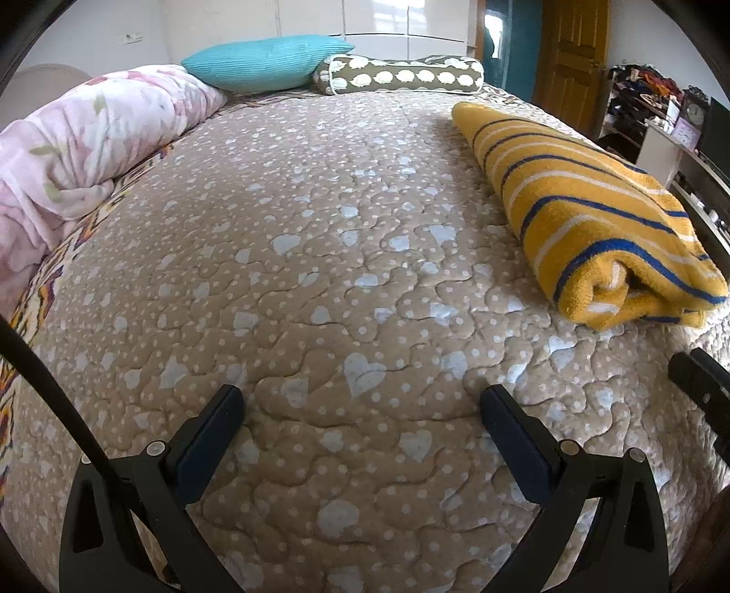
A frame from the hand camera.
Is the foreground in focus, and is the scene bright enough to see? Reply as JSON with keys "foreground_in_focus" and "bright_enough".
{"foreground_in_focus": true, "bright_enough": true}
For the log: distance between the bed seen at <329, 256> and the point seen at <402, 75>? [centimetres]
roughly 60.0 cm
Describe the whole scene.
A bed with a brown quilted cover fills most of the view, with a folded yellow striped cloth on the right and a pink floral bundle on the left. A turquoise pillow and a green-and-white patterned cushion lie at the far end. Behind it are a wooden door and cluttered shelves, and black gripper fingers show at the bottom.
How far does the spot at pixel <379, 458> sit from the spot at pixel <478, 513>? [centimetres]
roughly 4.4 cm
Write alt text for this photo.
A gripper's black fingers reach over a bed with a brown heart-patterned quilted cover, with pillows and a striped towel around it.
